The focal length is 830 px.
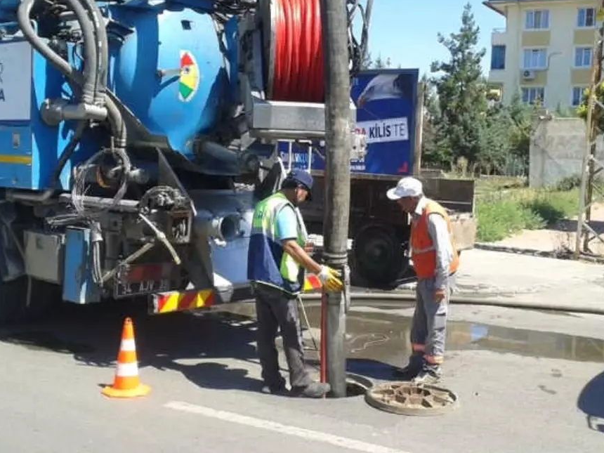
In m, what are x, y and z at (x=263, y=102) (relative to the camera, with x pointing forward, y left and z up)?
(6.75, 0.32, 1.01)

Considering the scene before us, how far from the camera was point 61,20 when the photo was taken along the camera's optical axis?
288 inches

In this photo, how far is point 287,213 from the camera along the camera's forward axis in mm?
6186

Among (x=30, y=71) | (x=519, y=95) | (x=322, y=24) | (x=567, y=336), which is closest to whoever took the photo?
(x=322, y=24)

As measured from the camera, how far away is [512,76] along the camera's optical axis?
5945 cm

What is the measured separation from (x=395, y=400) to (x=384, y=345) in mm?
2198

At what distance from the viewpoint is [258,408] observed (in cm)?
577

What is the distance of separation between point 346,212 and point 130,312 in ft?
12.3

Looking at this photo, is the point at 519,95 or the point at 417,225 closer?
the point at 417,225

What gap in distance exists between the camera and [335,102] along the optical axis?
595 centimetres

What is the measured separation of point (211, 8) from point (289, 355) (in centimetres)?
328

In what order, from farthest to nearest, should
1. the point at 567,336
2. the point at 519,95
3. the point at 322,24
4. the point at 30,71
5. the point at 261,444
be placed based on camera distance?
the point at 519,95
the point at 567,336
the point at 30,71
the point at 322,24
the point at 261,444

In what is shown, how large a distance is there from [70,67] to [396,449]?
4095mm

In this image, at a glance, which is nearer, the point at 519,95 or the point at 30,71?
the point at 30,71

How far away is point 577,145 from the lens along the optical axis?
34.1 metres

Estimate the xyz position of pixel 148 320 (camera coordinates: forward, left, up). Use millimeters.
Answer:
(8710, 1593, -978)

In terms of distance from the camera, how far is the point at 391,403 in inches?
227

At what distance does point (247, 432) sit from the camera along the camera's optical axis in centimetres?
522

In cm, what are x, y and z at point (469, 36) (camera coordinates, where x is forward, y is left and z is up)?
(3832, -776, 879)

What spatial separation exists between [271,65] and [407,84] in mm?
7024

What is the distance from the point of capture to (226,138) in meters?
7.48

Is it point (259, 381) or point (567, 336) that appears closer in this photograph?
point (259, 381)

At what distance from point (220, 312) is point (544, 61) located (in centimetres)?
5328
